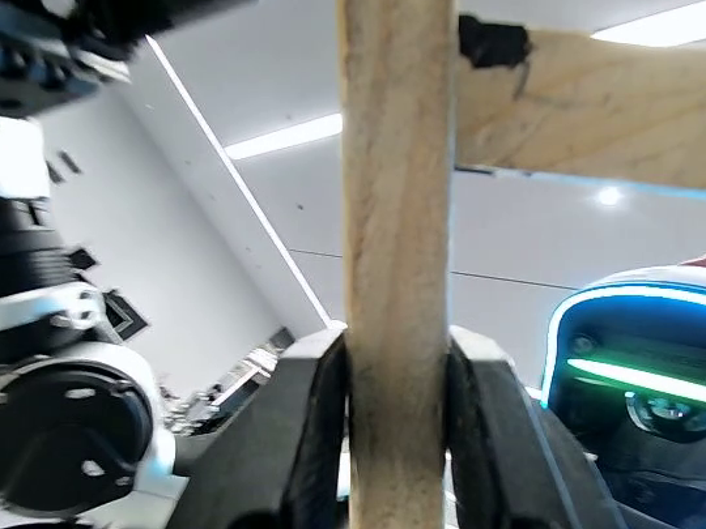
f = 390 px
Q1. Estimate, in the real 3D scene, the distance from point (344, 127) to the pale square-section wooden bar near (395, 154). Use mm.
A1. 11

Q2. how far between point (501, 111) and point (59, 397)
Use mm.
A2. 230

Q3. So which is further, point (501, 111) or point (8, 112)?
A3. point (8, 112)

Q4. What distance is the pale square-section wooden bar near (395, 154) from the camera at in mm?
A4. 78

Q5. Measure point (609, 160) to point (702, 60), straight line. Use mm.
A5. 26

Q6. Please tell me the depth of point (403, 34) as seen from the camera. Use mm.
A6. 77

